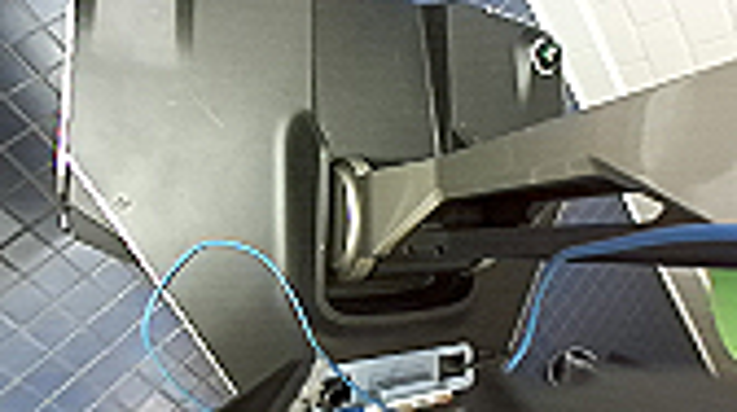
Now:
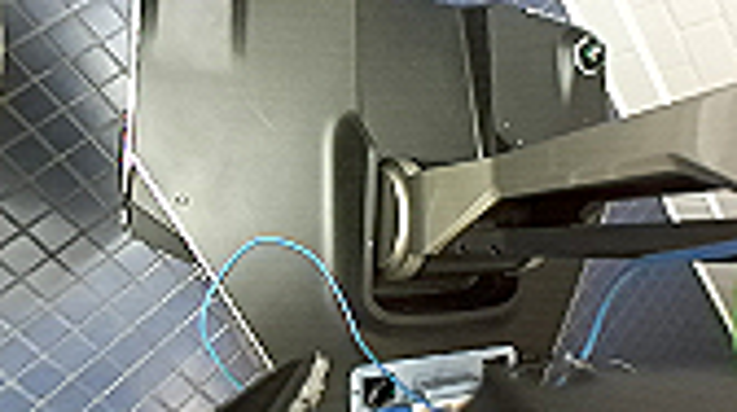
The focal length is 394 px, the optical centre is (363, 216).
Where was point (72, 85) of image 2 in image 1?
[14, 71]
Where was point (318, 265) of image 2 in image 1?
[269, 266]
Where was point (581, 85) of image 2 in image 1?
[537, 84]
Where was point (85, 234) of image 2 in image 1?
[30, 230]
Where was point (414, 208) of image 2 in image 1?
[365, 208]
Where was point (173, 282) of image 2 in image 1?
[129, 277]
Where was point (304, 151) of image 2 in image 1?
[256, 150]
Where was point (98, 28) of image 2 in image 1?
[41, 11]
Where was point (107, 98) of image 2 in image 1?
[51, 85]
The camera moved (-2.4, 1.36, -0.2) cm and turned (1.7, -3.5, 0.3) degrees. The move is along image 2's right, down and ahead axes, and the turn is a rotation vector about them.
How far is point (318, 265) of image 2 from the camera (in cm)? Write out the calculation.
In image 1: (269, 266)
Lens distortion: small
Without the rotation = (269, 266) rotated by (-1.7, 3.5, -0.3) degrees = (294, 278)
Parallax in x = 294 - 318 = -24 px
Pixels from centre = 294 - 363 = -69 px
Depth = (focal length * move right - pixels from centre * move ahead) / parallax = (394 * (-2.4) - (-69) * (-0.2)) / (-24) = (-945.6 - 13.8) / (-24) = -959.4 / (-24) = 40.0 cm
